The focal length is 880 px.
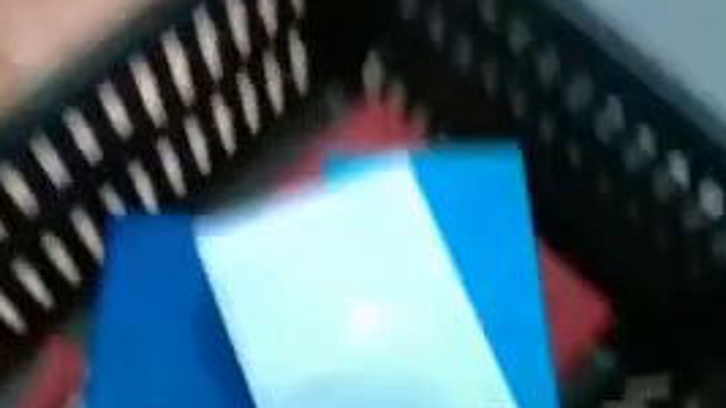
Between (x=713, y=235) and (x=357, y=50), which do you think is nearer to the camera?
(x=713, y=235)

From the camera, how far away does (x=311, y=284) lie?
126 millimetres

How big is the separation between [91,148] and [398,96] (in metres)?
0.06

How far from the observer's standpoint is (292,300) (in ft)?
0.41

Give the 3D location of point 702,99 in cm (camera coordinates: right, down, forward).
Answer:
(5.0, -1.5, 14.2)

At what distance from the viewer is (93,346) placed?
0.446 feet

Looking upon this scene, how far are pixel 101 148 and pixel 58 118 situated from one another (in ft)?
0.04

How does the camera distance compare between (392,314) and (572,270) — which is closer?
(392,314)

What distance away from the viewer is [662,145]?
147mm

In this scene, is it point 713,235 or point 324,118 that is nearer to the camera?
point 713,235

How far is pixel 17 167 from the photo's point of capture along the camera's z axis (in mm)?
130

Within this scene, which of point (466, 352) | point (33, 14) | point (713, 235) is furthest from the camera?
point (33, 14)

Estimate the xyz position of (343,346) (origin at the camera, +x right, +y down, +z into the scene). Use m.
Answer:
(-0.003, 0.020, 0.124)

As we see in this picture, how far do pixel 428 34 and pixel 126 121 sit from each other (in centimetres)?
5.7

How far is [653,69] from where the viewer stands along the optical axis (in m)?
0.14

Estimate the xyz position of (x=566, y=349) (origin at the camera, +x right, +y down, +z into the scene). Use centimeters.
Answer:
(3.7, 2.8, 17.0)

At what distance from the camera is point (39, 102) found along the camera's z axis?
127 millimetres

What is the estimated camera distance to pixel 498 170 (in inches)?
6.03

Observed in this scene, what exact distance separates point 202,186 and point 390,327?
0.201 ft

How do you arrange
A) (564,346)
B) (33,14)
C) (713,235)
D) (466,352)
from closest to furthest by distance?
1. (466,352)
2. (713,235)
3. (564,346)
4. (33,14)

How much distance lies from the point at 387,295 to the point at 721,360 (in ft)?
0.19

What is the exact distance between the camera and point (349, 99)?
185 millimetres
